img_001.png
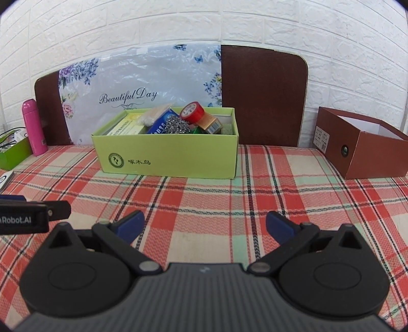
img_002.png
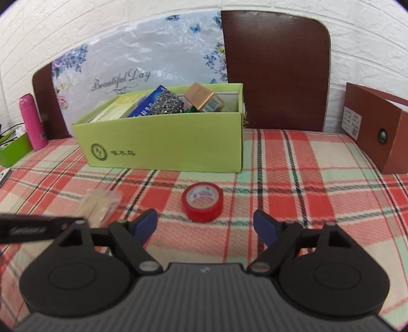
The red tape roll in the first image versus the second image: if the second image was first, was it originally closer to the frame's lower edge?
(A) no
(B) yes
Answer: (B)
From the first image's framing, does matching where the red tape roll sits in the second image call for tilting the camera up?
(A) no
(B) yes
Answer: (B)
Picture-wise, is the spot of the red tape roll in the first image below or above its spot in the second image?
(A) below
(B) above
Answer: (B)
